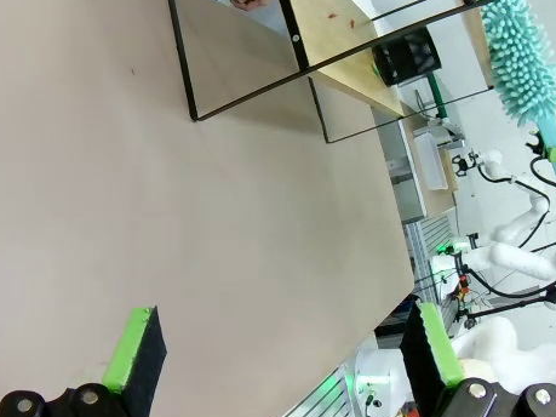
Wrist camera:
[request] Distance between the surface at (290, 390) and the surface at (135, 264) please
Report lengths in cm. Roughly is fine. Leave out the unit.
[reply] 29
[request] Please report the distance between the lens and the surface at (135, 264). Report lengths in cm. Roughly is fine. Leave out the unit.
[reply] 38
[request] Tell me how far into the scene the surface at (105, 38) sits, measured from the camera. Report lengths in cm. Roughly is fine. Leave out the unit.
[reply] 41
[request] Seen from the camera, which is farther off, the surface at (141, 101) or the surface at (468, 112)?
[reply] surface at (468, 112)
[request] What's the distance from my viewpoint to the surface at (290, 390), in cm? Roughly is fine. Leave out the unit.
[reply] 55
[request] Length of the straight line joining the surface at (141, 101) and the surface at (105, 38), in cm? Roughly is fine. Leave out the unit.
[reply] 8
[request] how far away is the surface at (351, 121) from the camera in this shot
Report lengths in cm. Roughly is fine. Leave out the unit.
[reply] 102
